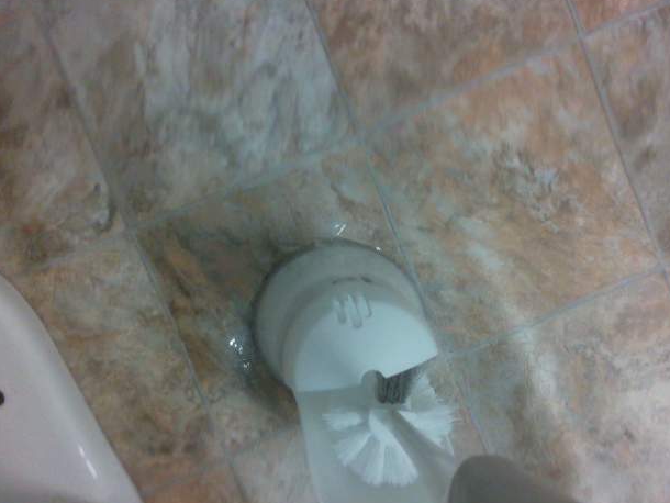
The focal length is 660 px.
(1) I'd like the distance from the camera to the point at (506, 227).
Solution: About 55.0 centimetres from the camera.
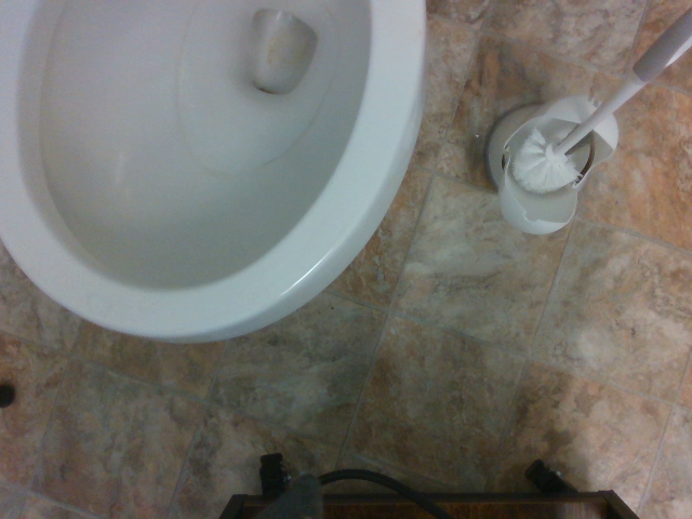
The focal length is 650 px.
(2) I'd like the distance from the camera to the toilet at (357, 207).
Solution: About 52.0 centimetres from the camera.
